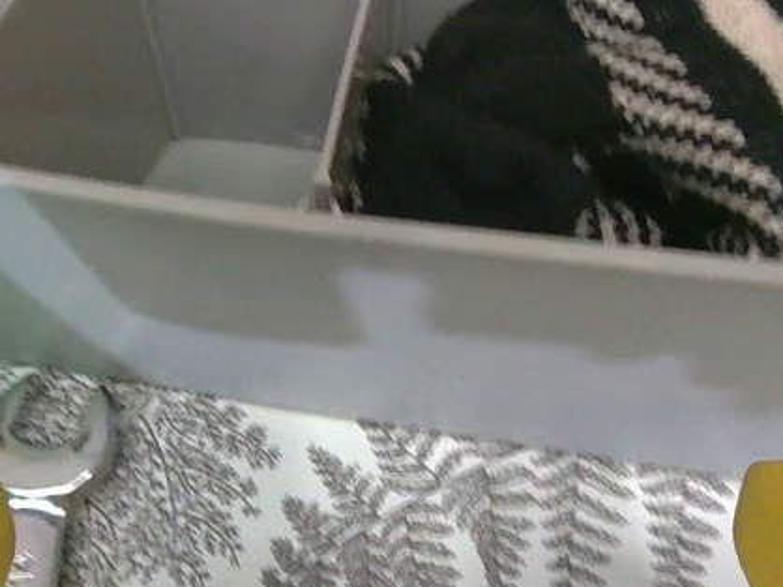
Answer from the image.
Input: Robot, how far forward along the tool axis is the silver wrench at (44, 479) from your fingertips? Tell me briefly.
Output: Roughly 1.8 inches ahead of the tips.
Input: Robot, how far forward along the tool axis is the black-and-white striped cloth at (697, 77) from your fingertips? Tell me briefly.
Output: Roughly 1.5 inches ahead of the tips.
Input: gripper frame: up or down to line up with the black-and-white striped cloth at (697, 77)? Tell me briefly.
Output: Shift up.
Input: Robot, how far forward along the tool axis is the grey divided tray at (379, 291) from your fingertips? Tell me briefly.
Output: Roughly 0.9 inches ahead of the tips.
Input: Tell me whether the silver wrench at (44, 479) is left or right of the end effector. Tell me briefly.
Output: Left, judging by the image.
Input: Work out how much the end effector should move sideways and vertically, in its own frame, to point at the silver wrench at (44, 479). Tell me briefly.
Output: You'd move 2.7 inches left and 1.6 inches down.
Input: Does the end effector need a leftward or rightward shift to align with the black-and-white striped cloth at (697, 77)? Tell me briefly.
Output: Hmm, right.
